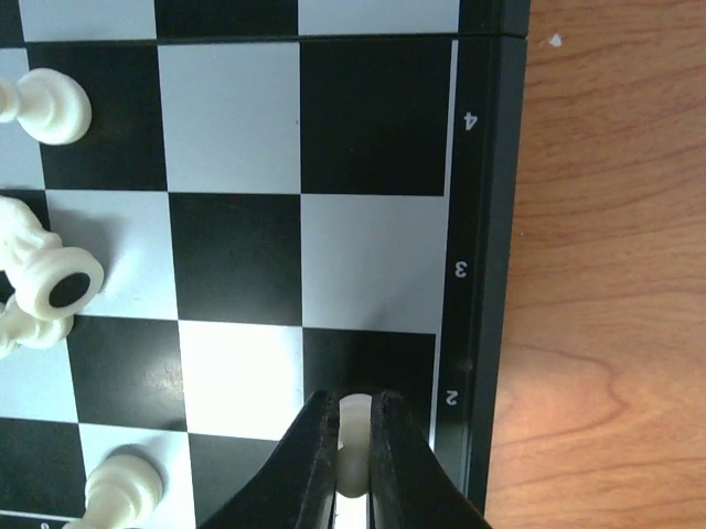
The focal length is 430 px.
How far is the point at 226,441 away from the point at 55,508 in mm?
60

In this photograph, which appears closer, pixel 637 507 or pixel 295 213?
pixel 295 213

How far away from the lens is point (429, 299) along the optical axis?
0.325 feet

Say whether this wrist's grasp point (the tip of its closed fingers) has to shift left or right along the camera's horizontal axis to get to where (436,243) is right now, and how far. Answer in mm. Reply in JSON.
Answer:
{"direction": "right", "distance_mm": 17}

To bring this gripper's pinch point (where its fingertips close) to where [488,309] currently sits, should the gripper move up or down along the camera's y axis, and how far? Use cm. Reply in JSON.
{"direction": "up", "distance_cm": 2.2}

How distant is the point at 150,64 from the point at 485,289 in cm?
9.0

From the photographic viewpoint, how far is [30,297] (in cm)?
9.1

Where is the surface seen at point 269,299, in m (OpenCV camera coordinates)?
(-0.020, 0.009, 0.103)

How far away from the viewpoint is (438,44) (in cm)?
8.7

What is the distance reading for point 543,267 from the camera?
0.110 meters

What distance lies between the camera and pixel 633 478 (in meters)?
0.120

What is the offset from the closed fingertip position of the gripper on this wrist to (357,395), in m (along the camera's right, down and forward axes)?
(0.000, 0.000, 0.010)

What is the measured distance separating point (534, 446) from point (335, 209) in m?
0.088

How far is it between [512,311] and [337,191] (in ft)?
0.186

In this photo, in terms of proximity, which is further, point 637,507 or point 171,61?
point 637,507

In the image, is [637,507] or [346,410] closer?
[346,410]

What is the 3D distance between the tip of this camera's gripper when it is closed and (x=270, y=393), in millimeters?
26

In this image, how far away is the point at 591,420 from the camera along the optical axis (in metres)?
0.117

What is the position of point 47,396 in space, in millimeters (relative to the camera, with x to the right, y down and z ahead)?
(-83, 36, 116)

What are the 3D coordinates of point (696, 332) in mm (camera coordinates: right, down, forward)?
(88, 18, 109)

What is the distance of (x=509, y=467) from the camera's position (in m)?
0.123

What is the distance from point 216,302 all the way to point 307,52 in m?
0.061

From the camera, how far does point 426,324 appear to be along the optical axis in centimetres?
10.0

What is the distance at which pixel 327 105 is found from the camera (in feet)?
0.303

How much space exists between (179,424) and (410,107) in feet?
0.322
